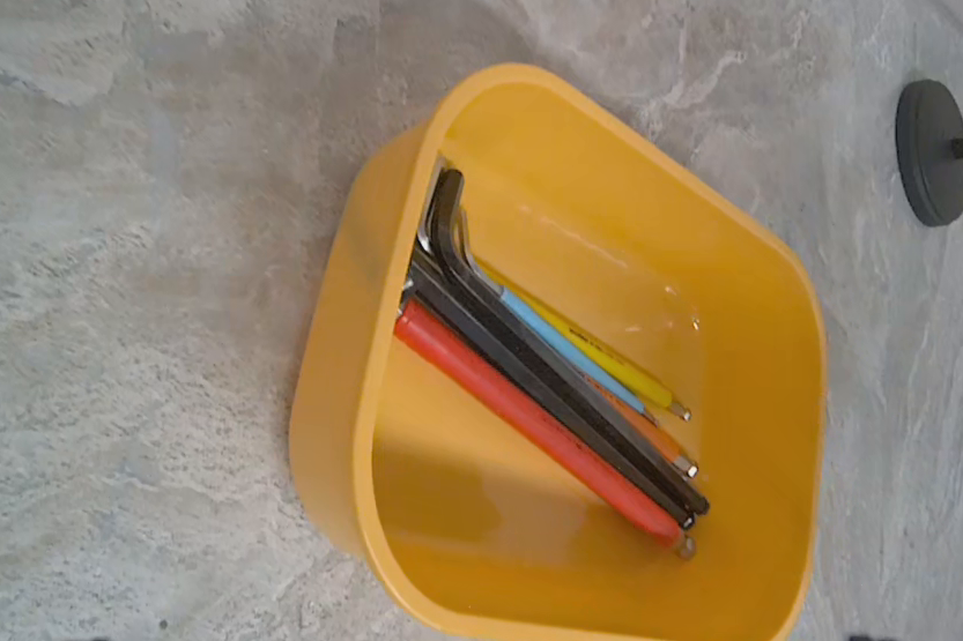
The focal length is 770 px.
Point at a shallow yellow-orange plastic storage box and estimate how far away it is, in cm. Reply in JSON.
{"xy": [434, 493], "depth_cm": 28.5}
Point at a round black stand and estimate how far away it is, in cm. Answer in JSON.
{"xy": [934, 176], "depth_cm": 60.7}
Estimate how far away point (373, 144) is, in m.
0.28
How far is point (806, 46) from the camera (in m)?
0.52
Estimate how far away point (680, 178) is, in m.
0.30
